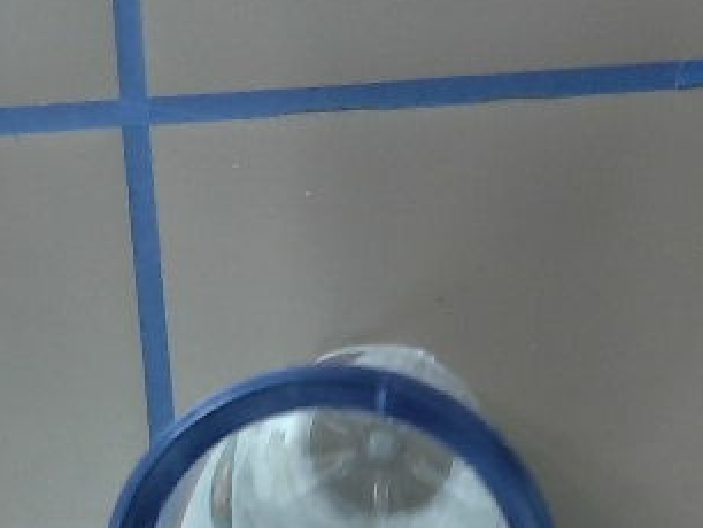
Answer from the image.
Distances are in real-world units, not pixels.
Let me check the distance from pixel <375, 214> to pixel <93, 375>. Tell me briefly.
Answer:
Best guess: 11.7 cm.
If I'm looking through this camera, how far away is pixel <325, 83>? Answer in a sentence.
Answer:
It's 38.5 cm away.
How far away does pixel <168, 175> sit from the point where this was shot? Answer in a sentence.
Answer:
The depth is 38.8 cm.
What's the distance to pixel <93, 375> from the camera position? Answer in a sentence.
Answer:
Its depth is about 38.8 cm.
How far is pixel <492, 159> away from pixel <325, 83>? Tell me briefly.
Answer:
Somewhere around 6.5 cm.
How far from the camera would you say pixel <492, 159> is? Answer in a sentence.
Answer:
Its depth is about 38.0 cm.
